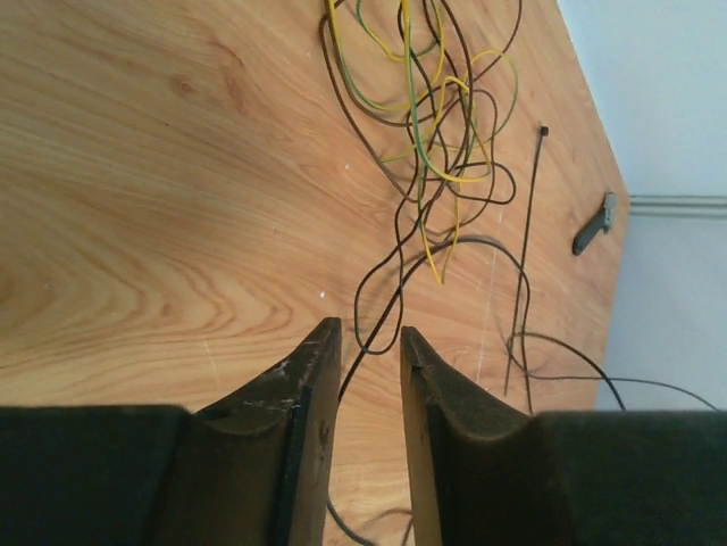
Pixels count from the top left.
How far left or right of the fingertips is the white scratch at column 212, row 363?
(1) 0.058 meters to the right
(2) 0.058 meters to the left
(2)
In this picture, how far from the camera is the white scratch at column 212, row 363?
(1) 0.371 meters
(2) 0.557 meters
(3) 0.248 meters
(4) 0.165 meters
(4)
